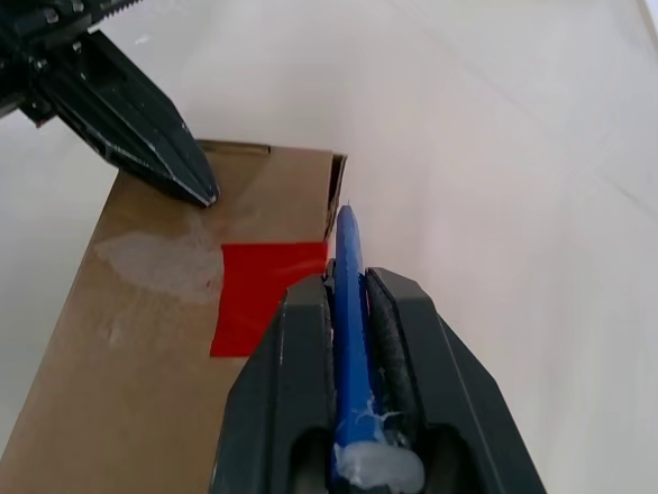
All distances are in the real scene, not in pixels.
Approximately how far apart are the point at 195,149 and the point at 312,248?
0.06m

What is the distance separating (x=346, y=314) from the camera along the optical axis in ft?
0.25

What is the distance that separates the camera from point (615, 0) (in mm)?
360

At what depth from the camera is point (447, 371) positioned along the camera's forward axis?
6.4 centimetres

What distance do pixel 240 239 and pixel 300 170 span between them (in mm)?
38

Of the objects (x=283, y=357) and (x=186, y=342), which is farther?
(x=186, y=342)

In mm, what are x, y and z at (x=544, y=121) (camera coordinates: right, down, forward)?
(140, -82, 290)

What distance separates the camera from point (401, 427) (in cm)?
6.1

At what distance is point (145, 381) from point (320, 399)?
0.09 metres

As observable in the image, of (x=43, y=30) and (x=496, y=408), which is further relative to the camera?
(x=43, y=30)

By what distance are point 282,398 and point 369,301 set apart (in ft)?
0.09

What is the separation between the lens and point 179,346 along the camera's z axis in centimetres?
13.3

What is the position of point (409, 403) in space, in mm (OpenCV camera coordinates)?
(11, 22, 61)

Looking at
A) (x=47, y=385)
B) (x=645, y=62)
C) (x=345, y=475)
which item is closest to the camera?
(x=345, y=475)

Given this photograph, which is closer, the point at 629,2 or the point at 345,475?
the point at 345,475

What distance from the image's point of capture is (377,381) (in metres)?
0.07

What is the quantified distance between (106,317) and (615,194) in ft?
0.90

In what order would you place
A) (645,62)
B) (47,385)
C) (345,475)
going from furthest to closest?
(645,62) > (47,385) > (345,475)

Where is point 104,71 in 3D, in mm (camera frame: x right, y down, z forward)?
(-77, -60, 152)

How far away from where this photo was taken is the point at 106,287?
0.14 m

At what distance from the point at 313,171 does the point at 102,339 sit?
0.10 metres

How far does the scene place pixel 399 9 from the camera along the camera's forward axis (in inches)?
13.57

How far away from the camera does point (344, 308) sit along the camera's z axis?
78 millimetres
